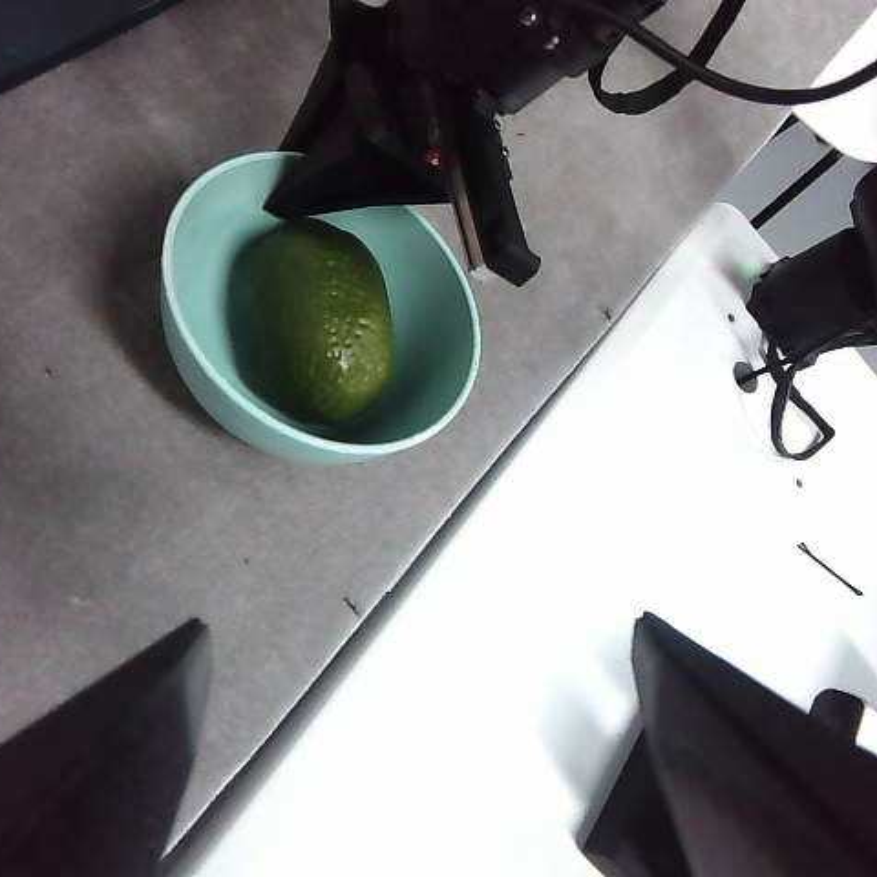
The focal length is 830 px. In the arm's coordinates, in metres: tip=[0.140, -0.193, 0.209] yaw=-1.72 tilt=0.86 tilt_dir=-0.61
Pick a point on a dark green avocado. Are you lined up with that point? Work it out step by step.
Dark green avocado: pixel (316, 320)
Spot straight below the gripper: (170, 718)
Error right in the picture: about 0.025 m
Error up in the picture: about 0.130 m
Picture right, in the arm's axes = (cos(yaw), sin(yaw)) = (cos(-1.72), sin(-1.72)) = (-0.149, -0.989)
Picture up, in the arm's axes = (-sin(yaw), cos(yaw)) = (0.989, -0.149)
Move = error right * picture right + error up * picture up = 0.025 * (-0.149, -0.989) + 0.130 * (0.989, -0.149) = (0.125, -0.044) m
Goal = tip + move = (0.140, -0.193) + (0.125, -0.044) = (0.265, -0.237) m
Distance to move = sqrt(0.125^2 + (-0.044)^2) = 0.133 m
Lined up (within 0.02 m)? 0.133 >= 0.02, so no
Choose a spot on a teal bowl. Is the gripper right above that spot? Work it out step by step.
Teal bowl: pixel (190, 346)
Spot straight below the gripper: (170, 718)
Error right in the picture: about -0.017 m (measured in the arm's xy plane; from this camera angle, the point appears right of the landing spot)
Error up in the picture: about 0.110 m
Picture right, in the arm's axes = (cos(yaw), sin(yaw)) = (cos(-1.72), sin(-1.72)) = (-0.149, -0.989)
Picture up, in the arm's axes = (-sin(yaw), cos(yaw)) = (0.989, -0.149)
Move = error right * picture right + error up * picture up = -0.017 * (-0.149, -0.989) + 0.110 * (0.989, -0.149) = (0.111, 0.000) m
Goal = tip + move = (0.140, -0.193) + (0.111, 0.000) = (0.251, -0.193) m
Distance to move = sqrt(0.111^2 + 0.000^2) = 0.111 m
Lined up (within 0.02 m)? 0.111 >= 0.02, so no
